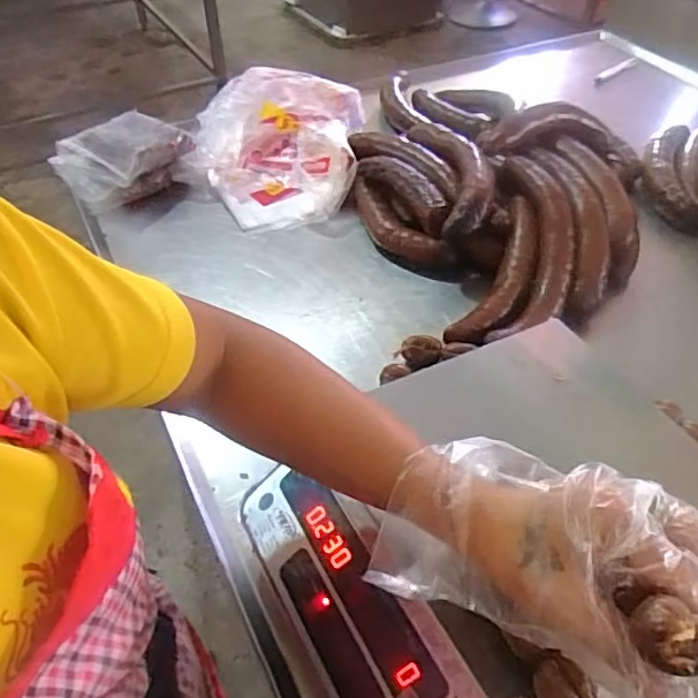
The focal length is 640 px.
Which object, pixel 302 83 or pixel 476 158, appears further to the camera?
pixel 302 83

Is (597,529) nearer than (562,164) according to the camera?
Yes

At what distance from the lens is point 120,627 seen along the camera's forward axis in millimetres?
300

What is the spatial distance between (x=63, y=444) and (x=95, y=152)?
0.729m

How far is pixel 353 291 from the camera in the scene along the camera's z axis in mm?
782

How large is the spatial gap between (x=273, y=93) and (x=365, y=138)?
0.166 meters

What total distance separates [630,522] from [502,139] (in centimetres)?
64.9

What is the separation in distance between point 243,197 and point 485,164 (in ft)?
1.095

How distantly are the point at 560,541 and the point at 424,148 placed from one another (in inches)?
26.45

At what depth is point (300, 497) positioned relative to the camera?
1.608ft

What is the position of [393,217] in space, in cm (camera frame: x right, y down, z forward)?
(5.7, -17.0, 83.1)

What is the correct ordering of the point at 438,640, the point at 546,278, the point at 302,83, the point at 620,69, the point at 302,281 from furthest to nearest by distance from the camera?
the point at 620,69, the point at 302,83, the point at 302,281, the point at 546,278, the point at 438,640

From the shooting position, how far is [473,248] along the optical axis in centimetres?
79.1

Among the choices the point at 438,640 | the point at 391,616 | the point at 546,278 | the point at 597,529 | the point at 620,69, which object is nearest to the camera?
the point at 597,529

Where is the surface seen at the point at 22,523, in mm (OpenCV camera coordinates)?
(-124, 66, 244)

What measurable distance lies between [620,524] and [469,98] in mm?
906

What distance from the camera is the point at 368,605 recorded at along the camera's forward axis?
1.428 ft

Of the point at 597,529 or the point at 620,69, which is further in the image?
the point at 620,69

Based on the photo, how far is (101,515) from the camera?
0.260 m

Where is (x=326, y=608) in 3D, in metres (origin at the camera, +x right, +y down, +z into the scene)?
(-0.016, 0.181, 0.450)

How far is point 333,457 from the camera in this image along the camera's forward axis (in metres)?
0.380

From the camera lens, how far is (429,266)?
81.1 cm

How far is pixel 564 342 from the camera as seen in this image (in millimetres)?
560
